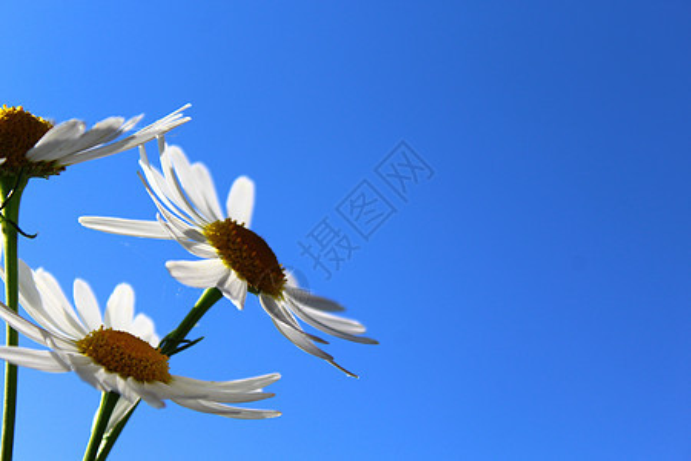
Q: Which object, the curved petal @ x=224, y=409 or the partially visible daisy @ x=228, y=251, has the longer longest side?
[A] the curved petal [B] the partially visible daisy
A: [B]
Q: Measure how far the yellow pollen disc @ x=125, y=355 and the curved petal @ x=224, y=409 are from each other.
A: 19 millimeters.
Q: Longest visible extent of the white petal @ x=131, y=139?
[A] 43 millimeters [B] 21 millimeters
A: [B]
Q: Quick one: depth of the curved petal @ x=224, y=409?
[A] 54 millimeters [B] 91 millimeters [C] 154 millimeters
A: [C]
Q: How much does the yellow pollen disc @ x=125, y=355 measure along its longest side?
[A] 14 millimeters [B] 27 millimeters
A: [A]
